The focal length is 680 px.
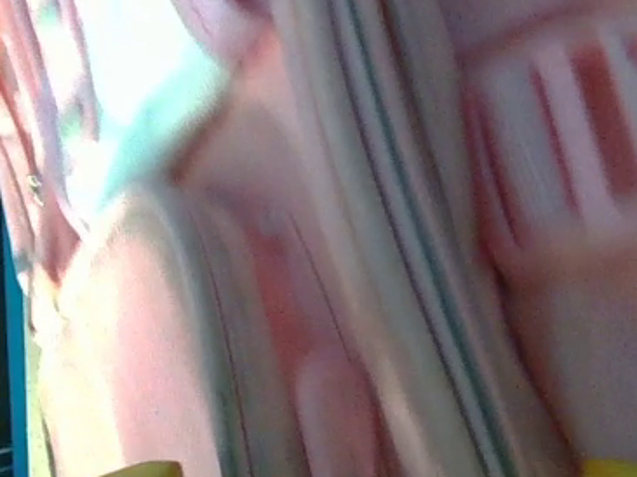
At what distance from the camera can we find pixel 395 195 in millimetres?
87

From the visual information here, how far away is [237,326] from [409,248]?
0.101 ft

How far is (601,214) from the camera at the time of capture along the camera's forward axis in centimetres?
9.3

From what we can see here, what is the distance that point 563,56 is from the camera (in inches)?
3.76

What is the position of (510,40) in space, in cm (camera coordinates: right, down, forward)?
(2.9, -2.9, 9.9)

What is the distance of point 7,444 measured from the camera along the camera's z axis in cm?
62.3

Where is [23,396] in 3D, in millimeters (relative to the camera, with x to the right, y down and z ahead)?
(-255, 137, 608)

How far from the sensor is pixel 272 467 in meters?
0.099

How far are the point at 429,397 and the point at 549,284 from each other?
26 mm

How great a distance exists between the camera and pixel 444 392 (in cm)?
8.4

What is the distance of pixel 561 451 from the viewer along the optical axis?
0.088 metres

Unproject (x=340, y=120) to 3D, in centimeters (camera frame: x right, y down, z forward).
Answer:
(0.3, -1.5, 8.9)

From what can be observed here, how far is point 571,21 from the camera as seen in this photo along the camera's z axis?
3.77 inches

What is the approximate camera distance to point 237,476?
10.0 centimetres
